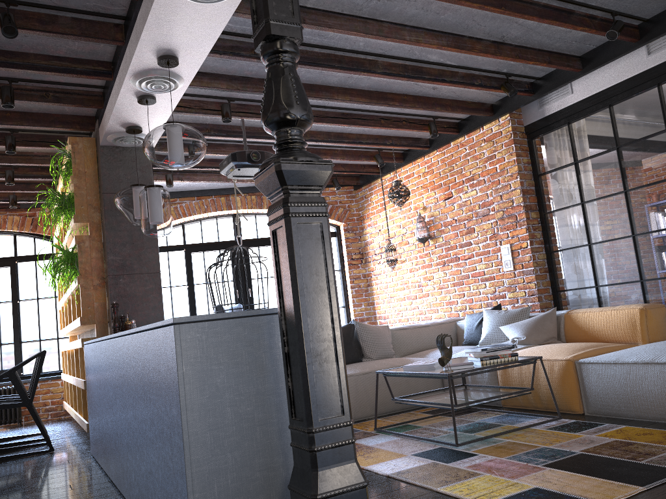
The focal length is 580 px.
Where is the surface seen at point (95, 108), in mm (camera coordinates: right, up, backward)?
(-1822, 1116, -4434)

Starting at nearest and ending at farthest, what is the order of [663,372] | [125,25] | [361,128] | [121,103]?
[663,372] < [125,25] < [121,103] < [361,128]

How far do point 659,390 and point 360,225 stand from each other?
204 inches

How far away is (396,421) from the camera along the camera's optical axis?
13.7 ft

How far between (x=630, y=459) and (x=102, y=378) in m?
2.89

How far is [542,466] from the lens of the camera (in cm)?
263

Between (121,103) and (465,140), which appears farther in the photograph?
(465,140)

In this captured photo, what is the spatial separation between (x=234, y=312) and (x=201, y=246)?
6.15m

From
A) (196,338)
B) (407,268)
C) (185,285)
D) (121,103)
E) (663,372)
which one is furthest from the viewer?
(185,285)

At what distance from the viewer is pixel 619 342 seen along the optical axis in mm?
4256

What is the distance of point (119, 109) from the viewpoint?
4.04 m

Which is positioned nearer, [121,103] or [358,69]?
[121,103]

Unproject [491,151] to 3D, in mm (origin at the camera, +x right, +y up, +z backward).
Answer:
(1597, 1031, -5814)

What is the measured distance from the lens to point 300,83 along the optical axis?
1849mm

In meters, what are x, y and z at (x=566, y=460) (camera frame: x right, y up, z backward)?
(1.08, -0.96, -2.67)

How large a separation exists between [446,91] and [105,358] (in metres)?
3.68

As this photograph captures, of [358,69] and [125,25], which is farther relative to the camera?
[358,69]

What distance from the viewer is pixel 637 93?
183 inches

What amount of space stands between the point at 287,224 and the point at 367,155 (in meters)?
5.20

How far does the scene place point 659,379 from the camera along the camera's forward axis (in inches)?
127

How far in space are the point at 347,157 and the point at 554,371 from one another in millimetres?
3648

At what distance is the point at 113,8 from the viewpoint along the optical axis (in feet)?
11.0

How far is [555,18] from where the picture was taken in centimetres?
391
